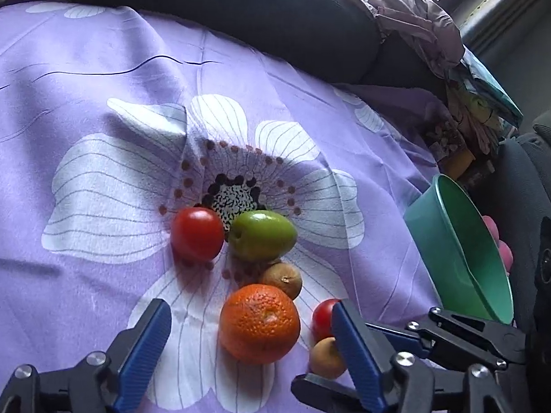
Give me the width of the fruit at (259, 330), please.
The fruit at (259, 330): about 1.6 inches.
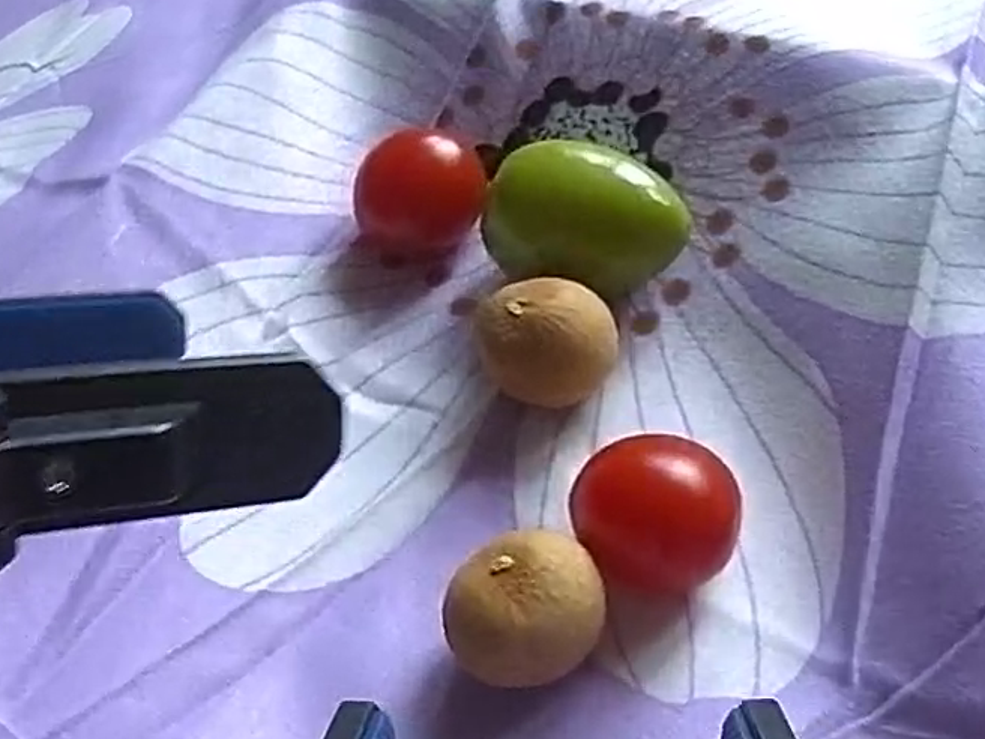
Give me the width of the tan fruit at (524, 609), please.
The tan fruit at (524, 609): about 1.0 inches.
